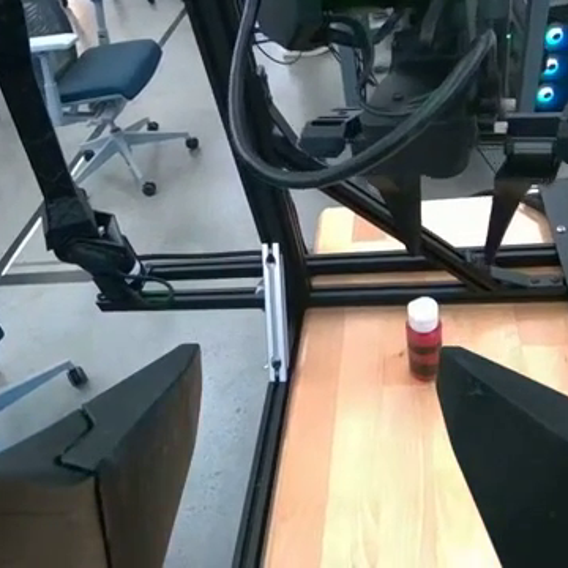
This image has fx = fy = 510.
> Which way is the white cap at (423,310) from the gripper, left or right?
right
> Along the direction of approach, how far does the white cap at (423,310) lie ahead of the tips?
roughly 33.2 cm
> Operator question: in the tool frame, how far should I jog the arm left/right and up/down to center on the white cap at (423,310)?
right by 12.3 cm; down by 13.3 cm
